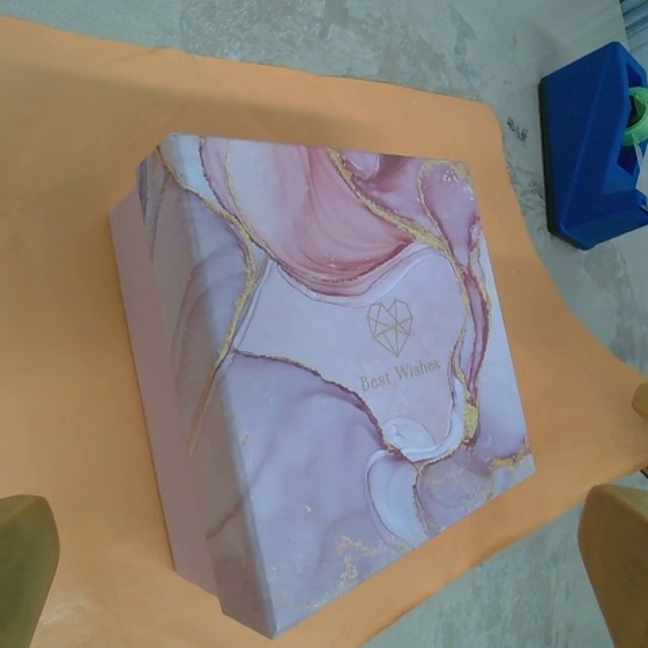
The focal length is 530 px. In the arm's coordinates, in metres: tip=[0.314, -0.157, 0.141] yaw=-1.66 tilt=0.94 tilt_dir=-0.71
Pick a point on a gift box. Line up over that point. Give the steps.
Gift box: at (327, 371)
Spot straight below the gripper: (94, 483)
Gap right in the image ≈ 0.050 m
Gap up in the image ≈ 0.039 m
Image right, in the arm's axes = (cos(yaw), sin(yaw)) = (cos(-1.66), sin(-1.66)) = (-0.089, -0.996)
Image up, in the arm's axes = (-sin(yaw), cos(yaw)) = (0.996, -0.089)
Move = gap right × image right + gap up × image up = 0.050 × (-0.089, -0.996) + 0.039 × (0.996, -0.089) = (0.034, -0.053) m
Goal = tip + move = (0.314, -0.157) + (0.034, -0.053) = (0.348, -0.210) m
Distance to move = √(0.034² + (-0.053)²) = 0.063 m
Lined up to begin with (within 0.02 m)? 0.063 ≥ 0.02, so no
